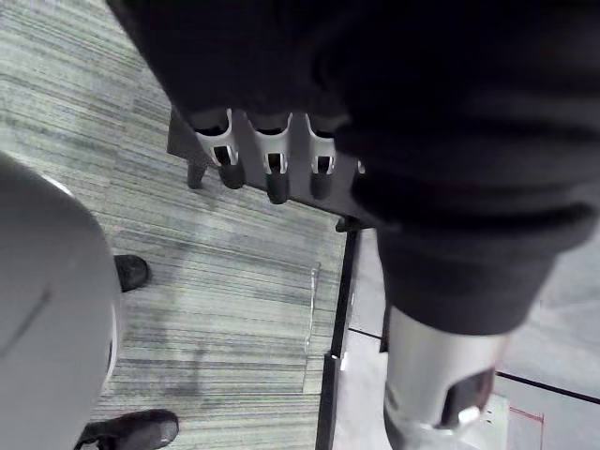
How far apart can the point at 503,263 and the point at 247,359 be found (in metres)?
0.66

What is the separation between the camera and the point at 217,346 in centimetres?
60.3

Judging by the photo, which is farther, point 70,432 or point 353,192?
point 70,432

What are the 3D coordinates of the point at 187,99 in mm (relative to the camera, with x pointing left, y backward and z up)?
(36, -87, 41)

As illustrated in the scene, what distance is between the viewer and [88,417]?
5.33 inches

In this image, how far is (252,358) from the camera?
63.8cm

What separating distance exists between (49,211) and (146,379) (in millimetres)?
544

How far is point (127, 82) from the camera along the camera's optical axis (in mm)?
538

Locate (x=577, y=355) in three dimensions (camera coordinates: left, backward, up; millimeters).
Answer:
(-326, -339, -147)

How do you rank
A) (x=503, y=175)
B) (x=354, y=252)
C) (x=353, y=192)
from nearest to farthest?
(x=503, y=175) → (x=353, y=192) → (x=354, y=252)

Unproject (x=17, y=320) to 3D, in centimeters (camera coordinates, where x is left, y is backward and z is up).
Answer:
(10.2, -10.0, -3.0)

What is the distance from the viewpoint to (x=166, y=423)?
0.55 m

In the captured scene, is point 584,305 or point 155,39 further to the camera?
point 584,305

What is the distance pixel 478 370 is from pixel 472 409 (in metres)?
0.02

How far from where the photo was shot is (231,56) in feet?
0.22

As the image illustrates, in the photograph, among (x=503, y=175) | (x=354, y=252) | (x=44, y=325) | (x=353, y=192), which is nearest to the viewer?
(x=503, y=175)

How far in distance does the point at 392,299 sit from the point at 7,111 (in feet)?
2.20

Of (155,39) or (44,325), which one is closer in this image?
(155,39)

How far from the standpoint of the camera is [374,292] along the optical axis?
0.67m

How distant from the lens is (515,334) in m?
0.40

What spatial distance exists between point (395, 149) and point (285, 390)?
0.73 m

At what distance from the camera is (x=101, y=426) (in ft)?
1.63

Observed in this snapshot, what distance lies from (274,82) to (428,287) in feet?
0.20
